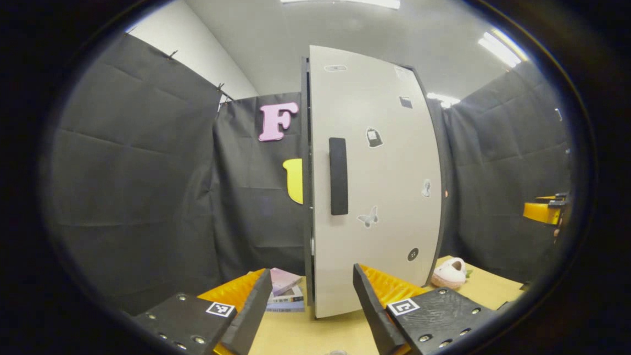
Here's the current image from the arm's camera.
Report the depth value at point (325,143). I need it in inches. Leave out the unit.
16.5
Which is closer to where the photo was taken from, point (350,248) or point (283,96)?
point (350,248)
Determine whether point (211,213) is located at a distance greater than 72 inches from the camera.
No.
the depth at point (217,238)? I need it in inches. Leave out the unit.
38.6
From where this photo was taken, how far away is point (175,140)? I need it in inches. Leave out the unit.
30.2
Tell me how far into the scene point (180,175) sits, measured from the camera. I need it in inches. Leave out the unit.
31.6
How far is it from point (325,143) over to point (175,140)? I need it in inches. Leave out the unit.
36.5
